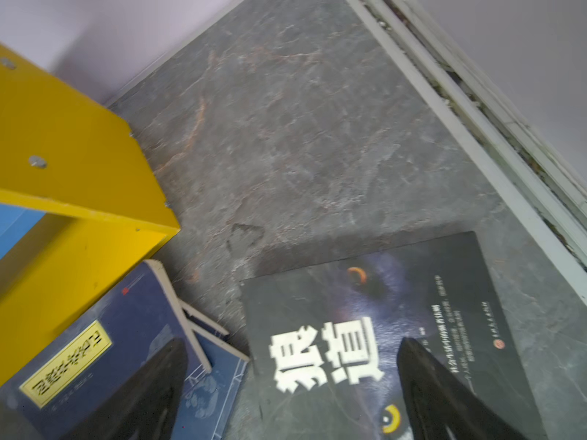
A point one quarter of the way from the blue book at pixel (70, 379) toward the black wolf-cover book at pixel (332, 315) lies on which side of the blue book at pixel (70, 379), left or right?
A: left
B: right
B
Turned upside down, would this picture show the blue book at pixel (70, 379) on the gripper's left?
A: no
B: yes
A
